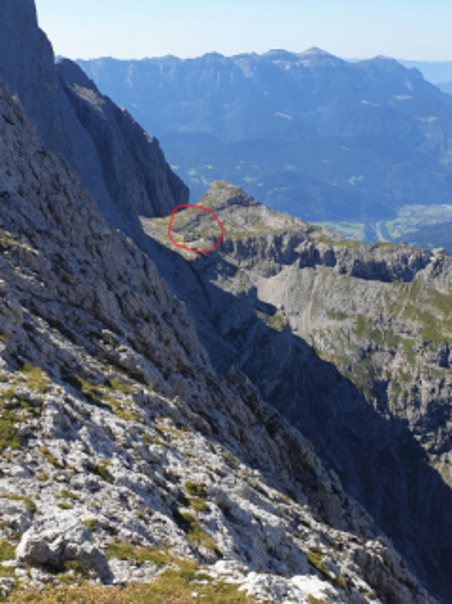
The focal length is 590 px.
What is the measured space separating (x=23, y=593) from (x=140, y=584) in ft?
20.9

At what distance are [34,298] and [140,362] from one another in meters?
15.4

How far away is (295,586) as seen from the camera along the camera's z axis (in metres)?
32.4

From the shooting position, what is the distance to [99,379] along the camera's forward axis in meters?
60.3

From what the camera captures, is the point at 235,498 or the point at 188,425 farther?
the point at 188,425

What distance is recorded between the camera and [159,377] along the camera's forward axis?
75160 millimetres

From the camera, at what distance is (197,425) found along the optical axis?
7298 cm

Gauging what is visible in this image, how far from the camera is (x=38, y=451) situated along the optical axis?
126 feet

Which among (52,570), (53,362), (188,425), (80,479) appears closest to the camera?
(52,570)

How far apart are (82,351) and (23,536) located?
1451 inches

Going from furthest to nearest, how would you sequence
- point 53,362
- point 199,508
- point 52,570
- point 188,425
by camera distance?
point 188,425 → point 53,362 → point 199,508 → point 52,570

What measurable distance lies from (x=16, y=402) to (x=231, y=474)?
25356mm

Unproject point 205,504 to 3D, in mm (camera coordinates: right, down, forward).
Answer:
(-1780, 15321, 46189)

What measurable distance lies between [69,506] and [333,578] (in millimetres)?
28217

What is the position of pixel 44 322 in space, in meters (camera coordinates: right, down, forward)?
(-19.75, 2.21, 62.28)

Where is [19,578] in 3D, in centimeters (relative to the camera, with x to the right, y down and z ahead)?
(-916, 1211, 2606)

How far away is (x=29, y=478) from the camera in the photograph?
3532 centimetres

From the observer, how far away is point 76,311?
74.4 meters

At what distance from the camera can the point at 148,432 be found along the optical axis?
54.5 metres

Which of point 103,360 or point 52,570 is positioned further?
point 103,360

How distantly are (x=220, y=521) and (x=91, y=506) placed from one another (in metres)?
12.3

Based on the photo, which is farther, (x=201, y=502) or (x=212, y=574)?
(x=201, y=502)

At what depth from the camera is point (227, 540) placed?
139 ft
